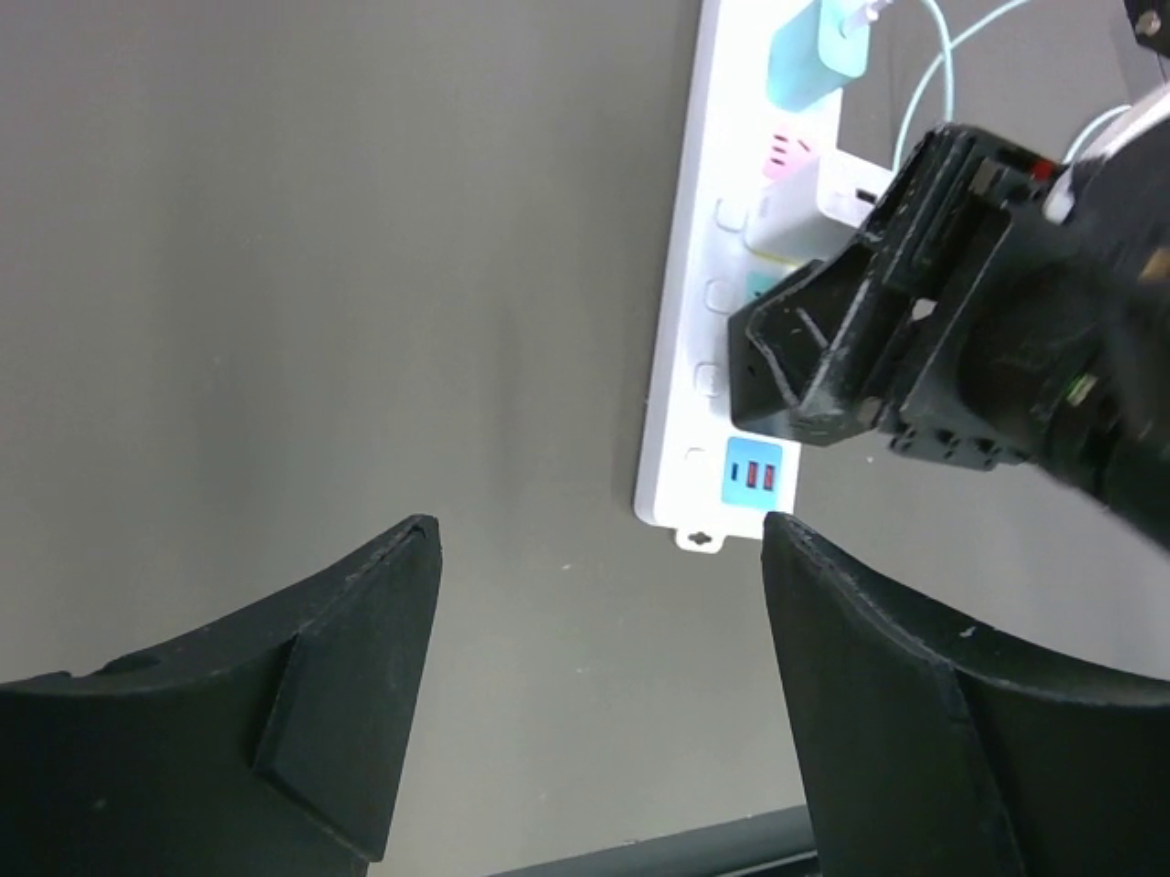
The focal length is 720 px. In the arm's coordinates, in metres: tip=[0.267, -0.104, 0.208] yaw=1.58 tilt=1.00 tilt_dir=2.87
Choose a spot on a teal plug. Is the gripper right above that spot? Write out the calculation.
Teal plug: pixel (814, 59)
Going straight down, the gripper lands at: (439, 510)
Gap right in the picture ≈ 0.165 m
Gap up in the picture ≈ 0.217 m
Picture right, in the arm's axes = (cos(yaw), sin(yaw)) = (cos(1.58), sin(1.58)) = (-0.009, 1.000)
Picture up, in the arm's axes = (-sin(yaw), cos(yaw)) = (-1.000, -0.009)
Move = gap right × picture right + gap up × picture up = 0.165 × (-0.009, 1.000) + 0.217 × (-1.000, -0.009) = (-0.218, 0.163) m
Target = tip + move = (0.267, -0.104) + (-0.218, 0.163) = (0.049, 0.059) m
Length of the move = √((-0.218)² + 0.163²) = 0.272 m
Lined up (within 0.02 m)? 0.272 ≥ 0.02, so no
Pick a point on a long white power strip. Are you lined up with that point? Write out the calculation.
Long white power strip: pixel (713, 475)
Going straight down, the gripper lands at: (439, 510)
Gap right in the picture ≈ 0.128 m
Gap up in the picture ≈ 0.016 m
Picture right, in the arm's axes = (cos(yaw), sin(yaw)) = (cos(1.58), sin(1.58)) = (-0.009, 1.000)
Picture up, in the arm's axes = (-sin(yaw), cos(yaw)) = (-1.000, -0.009)
Move = gap right × picture right + gap up × picture up = 0.128 × (-0.009, 1.000) + 0.016 × (-1.000, -0.009) = (-0.017, 0.128) m
Target = tip + move = (0.267, -0.104) + (-0.017, 0.128) = (0.250, 0.024) m
Length of the move = √((-0.017)² + 0.128²) = 0.129 m
Lined up (within 0.02 m)? 0.129 ≥ 0.02, so no
